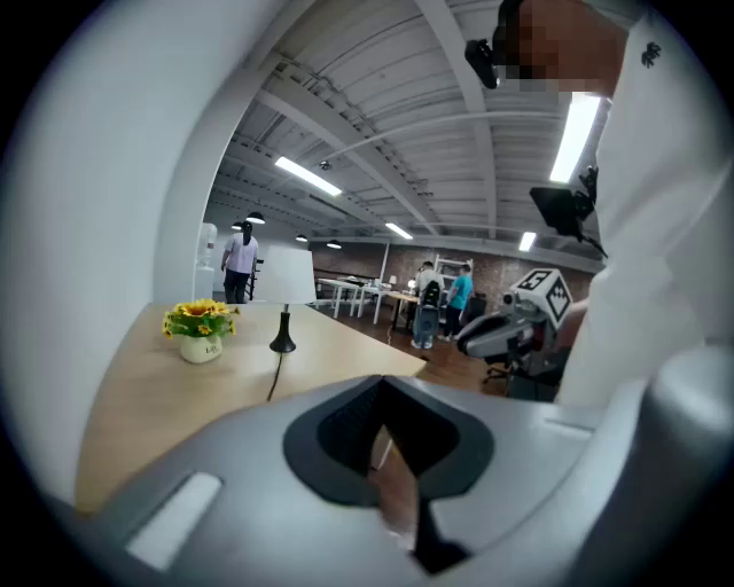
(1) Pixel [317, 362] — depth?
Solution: The depth is 0.560 metres.
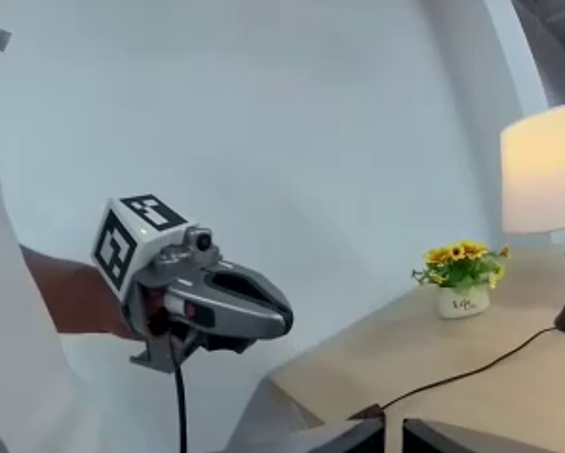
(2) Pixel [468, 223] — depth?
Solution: The depth is 1.070 metres.
